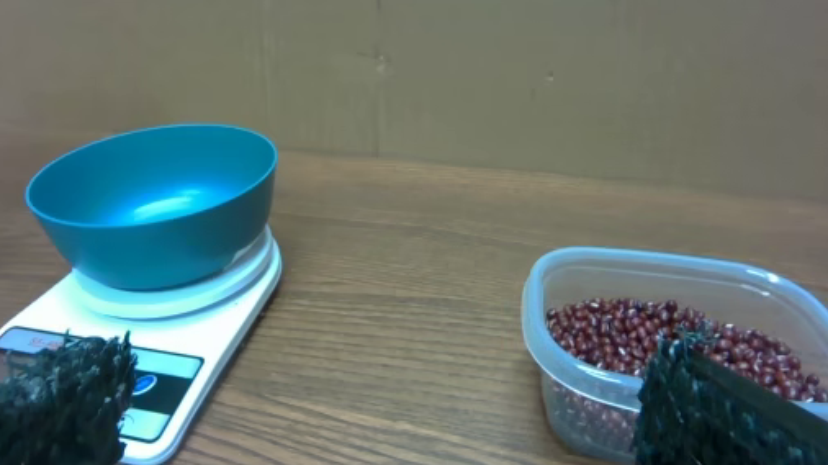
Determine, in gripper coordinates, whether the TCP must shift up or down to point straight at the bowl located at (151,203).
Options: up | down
down

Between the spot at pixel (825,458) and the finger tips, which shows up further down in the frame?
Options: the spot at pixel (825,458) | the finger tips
the spot at pixel (825,458)

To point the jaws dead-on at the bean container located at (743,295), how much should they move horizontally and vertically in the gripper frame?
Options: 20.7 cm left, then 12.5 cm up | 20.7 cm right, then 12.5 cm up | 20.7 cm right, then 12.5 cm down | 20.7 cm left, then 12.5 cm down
20.7 cm right, then 12.5 cm down

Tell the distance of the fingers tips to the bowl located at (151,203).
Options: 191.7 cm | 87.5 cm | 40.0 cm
40.0 cm

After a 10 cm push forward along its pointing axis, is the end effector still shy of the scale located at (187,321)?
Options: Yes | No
Yes

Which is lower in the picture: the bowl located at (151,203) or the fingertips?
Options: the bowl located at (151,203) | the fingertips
the fingertips

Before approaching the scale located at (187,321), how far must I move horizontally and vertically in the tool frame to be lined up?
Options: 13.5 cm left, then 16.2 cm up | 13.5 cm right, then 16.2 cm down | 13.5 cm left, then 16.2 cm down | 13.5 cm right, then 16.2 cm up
13.5 cm left, then 16.2 cm down

